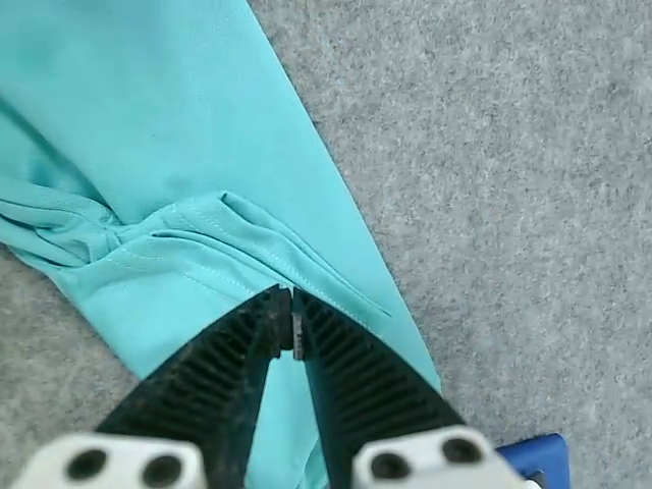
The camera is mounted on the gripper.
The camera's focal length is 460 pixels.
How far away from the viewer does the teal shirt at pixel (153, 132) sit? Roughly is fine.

I'd estimate 8 in.

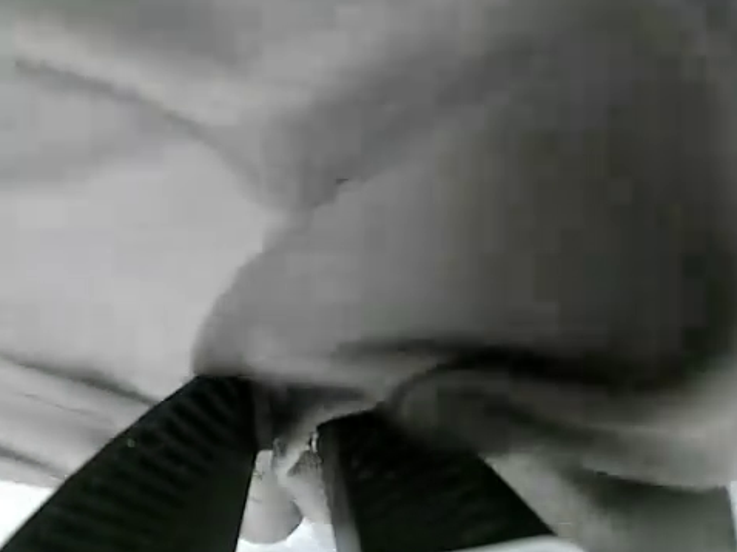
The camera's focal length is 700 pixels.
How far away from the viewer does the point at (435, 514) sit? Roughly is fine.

I'd estimate 3 in.

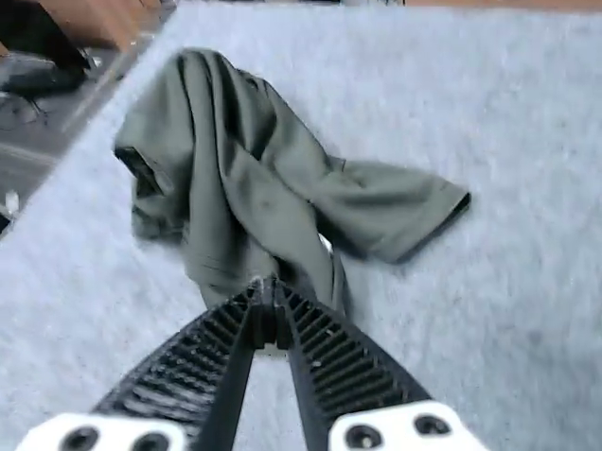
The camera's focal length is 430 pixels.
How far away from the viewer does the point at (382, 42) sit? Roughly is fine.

I'd estimate 15 in.

